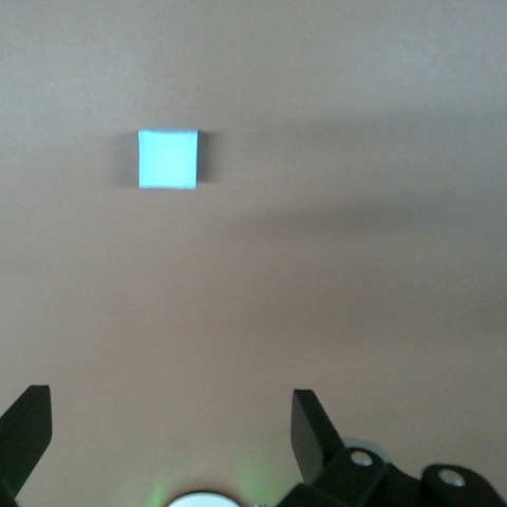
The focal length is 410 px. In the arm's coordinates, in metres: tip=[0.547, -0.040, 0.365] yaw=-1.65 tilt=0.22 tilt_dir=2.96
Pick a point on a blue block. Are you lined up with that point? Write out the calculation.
Blue block: pixel (167, 152)
Where the gripper would land: (195, 219)
Error right in the picture ≈ -0.026 m
Error up in the picture ≈ 0.085 m
Picture right, in the arm's axes = (cos(yaw), sin(yaw)) = (cos(-1.65), sin(-1.65)) = (-0.079, -0.997)
Picture up, in the arm's axes = (-sin(yaw), cos(yaw)) = (0.997, -0.079)
Move = error right * picture right + error up * picture up = -0.026 * (-0.079, -0.997) + 0.085 * (0.997, -0.079) = (0.087, 0.019) m
New position = tip + move = (0.547, -0.040) + (0.087, 0.019) = (0.634, -0.021) m
Length of the move = sqrt(0.087^2 + 0.019^2) = 0.089 m
Lined up (within 0.02 m)? 0.089 >= 0.02, so no
